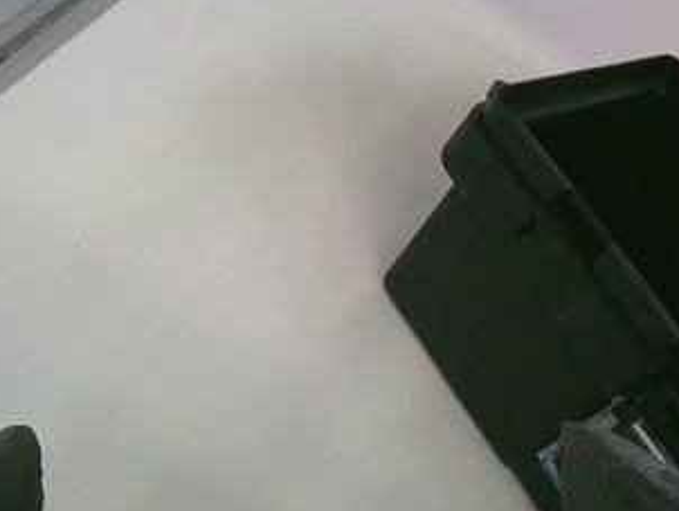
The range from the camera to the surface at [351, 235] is 52.2 cm.
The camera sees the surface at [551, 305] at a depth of 39.7 cm.
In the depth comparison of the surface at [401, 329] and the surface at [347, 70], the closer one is the surface at [401, 329].
